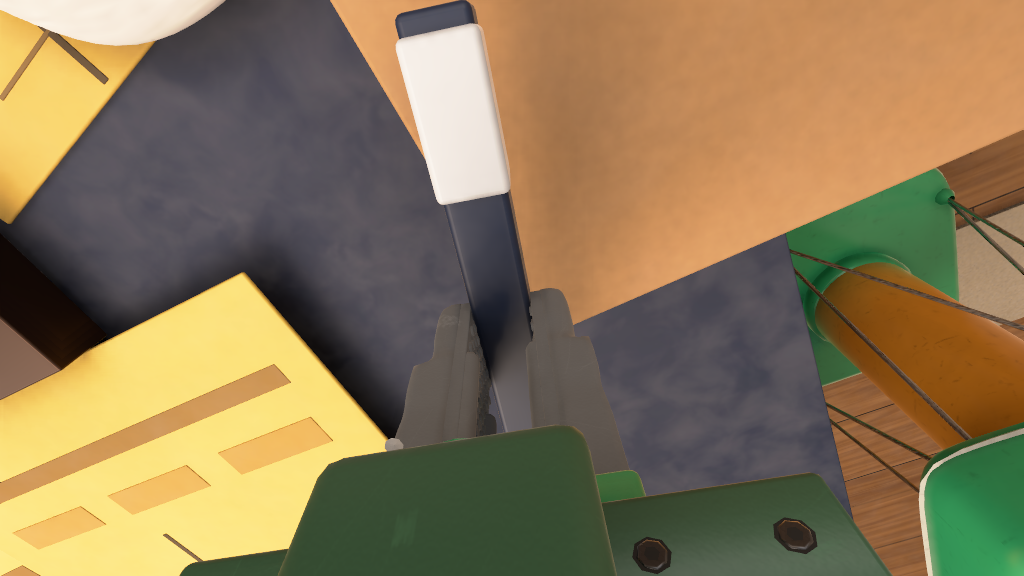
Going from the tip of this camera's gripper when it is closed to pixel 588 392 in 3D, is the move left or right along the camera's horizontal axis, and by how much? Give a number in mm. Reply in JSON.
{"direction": "right", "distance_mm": 18}

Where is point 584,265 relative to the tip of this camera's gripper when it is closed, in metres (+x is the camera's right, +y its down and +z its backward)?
(0.031, -0.024, -0.040)

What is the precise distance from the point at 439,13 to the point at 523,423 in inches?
4.88

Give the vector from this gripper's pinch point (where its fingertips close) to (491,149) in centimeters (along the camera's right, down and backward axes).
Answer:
(-0.4, -4.9, 3.7)

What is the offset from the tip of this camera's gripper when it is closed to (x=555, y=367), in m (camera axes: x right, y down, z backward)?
(0.011, 0.004, 0.044)

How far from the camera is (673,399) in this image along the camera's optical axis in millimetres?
466

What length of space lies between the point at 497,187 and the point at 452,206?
1.4 cm

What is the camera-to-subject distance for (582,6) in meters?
0.15

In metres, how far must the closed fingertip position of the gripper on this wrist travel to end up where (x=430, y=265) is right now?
0.25

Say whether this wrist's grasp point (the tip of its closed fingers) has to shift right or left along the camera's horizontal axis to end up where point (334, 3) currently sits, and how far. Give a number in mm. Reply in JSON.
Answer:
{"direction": "left", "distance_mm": 55}

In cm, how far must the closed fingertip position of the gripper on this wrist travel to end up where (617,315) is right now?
27.9

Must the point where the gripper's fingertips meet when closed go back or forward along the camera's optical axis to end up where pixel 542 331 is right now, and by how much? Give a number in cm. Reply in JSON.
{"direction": "back", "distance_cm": 2.8}

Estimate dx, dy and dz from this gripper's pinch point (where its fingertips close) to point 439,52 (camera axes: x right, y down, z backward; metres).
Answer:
(-0.015, -0.068, 0.048)

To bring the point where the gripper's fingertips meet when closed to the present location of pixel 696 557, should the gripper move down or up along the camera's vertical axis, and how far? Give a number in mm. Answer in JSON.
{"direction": "down", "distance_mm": 19}

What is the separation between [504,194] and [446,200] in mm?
15

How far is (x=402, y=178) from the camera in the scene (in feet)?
1.18

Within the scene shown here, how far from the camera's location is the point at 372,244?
385mm

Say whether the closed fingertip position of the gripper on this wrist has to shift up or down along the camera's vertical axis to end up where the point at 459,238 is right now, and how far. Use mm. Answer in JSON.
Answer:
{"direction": "up", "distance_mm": 28}

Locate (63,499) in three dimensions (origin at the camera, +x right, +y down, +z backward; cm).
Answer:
(-46.0, 21.7, -49.5)

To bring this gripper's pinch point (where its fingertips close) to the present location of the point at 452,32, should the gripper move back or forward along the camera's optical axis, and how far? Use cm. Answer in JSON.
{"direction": "back", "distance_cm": 4.9}
